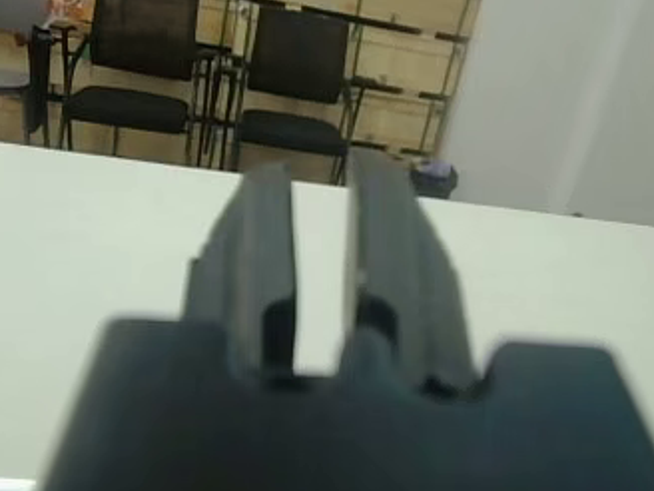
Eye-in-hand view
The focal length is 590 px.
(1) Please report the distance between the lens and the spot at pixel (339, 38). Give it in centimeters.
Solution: 254.3 cm.
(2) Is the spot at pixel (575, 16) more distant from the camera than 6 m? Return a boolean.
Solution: false
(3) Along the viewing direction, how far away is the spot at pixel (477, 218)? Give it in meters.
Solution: Somewhere near 0.691 m.
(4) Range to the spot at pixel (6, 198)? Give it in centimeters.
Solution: It's roughly 49.9 cm from the lens.
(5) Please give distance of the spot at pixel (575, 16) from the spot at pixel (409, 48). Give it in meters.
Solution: I'd say 0.738 m.
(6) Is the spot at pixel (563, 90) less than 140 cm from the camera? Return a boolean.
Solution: false
